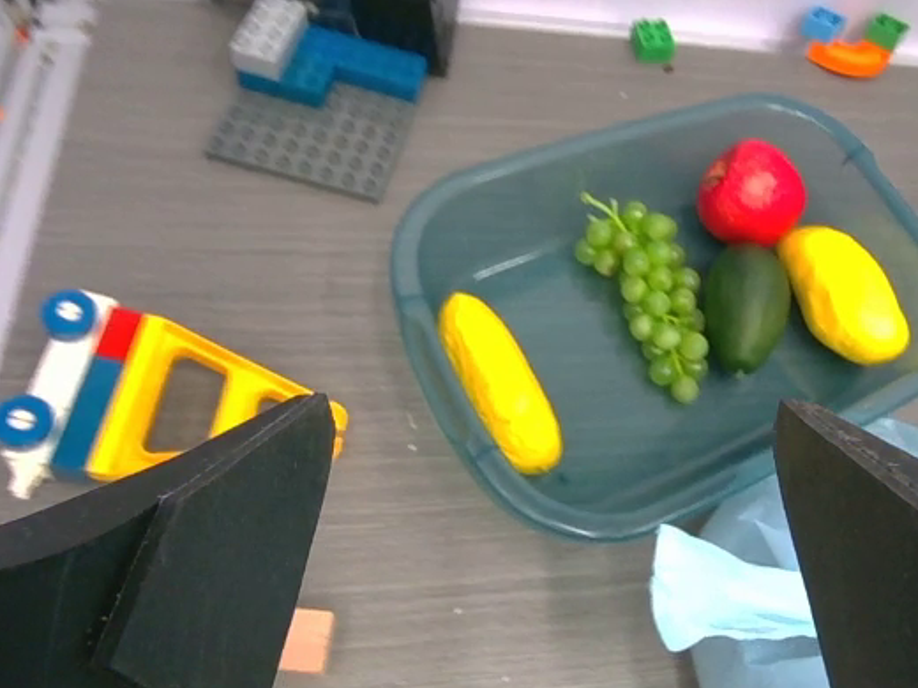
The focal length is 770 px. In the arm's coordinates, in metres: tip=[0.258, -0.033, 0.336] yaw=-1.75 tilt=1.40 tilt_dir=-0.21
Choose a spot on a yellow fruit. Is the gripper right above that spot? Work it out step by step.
Yellow fruit: at (484, 353)
Where the gripper would land: (448, 641)
Error right in the image ~ 0.007 m
Error up in the image ~ 0.157 m
Image right, in the arm's axes = (cos(yaw), sin(yaw)) = (cos(-1.75), sin(-1.75)) = (-0.178, -0.984)
Image up, in the arm's axes = (-sin(yaw), cos(yaw)) = (0.984, -0.178)
Move = error right * image right + error up * image up = 0.007 * (-0.178, -0.984) + 0.157 * (0.984, -0.178) = (0.153, -0.035) m
Goal = tip + move = (0.258, -0.033) + (0.153, -0.035) = (0.411, -0.068) m
Distance to move = sqrt(0.153**2 + (-0.035)**2) = 0.157 m
Lined up (within 0.02 m)? 0.157 >= 0.02, so no
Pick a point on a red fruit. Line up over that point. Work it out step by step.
Red fruit: at (749, 203)
Where the gripper would land: (448, 641)
Error right in the image ~ 0.187 m
Error up in the image ~ 0.286 m
Image right, in the arm's axes = (cos(yaw), sin(yaw)) = (cos(-1.75), sin(-1.75)) = (-0.178, -0.984)
Image up, in the arm's axes = (-sin(yaw), cos(yaw)) = (0.984, -0.178)
Move = error right * image right + error up * image up = 0.187 * (-0.178, -0.984) + 0.286 * (0.984, -0.178) = (0.248, -0.235) m
Goal = tip + move = (0.258, -0.033) + (0.248, -0.235) = (0.506, -0.268) m
Distance to move = sqrt(0.248**2 + (-0.235)**2) = 0.342 m
Already lined up (within 0.02 m)? 0.342 >= 0.02, so no
